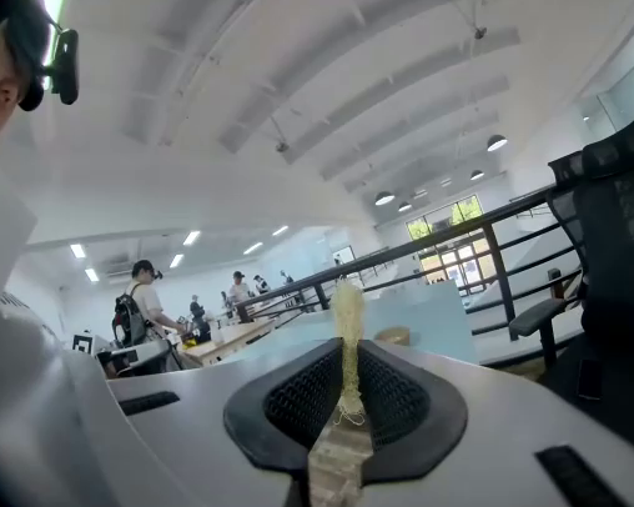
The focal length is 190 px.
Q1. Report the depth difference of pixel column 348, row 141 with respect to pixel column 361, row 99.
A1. About 1104 millimetres further away.

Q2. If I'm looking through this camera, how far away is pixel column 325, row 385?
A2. The camera is 87 millimetres from pixel column 325, row 385.

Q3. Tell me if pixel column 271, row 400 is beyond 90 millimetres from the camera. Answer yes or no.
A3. no

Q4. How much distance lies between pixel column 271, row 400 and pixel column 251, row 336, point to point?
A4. Roughly 1708 millimetres.

